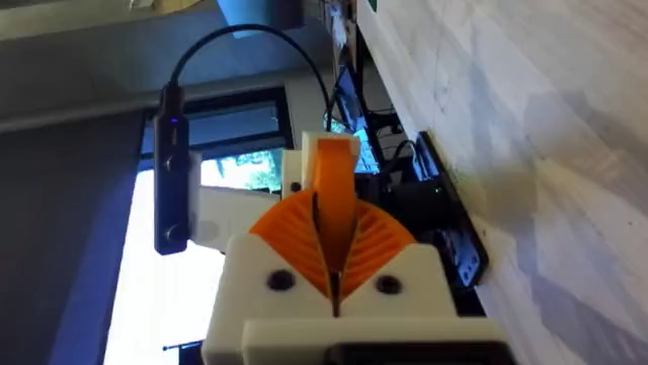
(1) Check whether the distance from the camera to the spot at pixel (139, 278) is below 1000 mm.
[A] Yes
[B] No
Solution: B
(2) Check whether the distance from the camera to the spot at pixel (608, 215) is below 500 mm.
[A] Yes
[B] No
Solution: A
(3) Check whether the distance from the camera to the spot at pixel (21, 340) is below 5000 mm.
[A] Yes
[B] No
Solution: A
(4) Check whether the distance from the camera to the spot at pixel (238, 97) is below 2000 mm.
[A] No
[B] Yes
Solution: A
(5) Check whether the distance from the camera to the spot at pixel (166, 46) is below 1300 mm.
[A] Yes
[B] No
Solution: B
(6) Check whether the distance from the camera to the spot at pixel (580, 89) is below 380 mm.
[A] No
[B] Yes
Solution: B
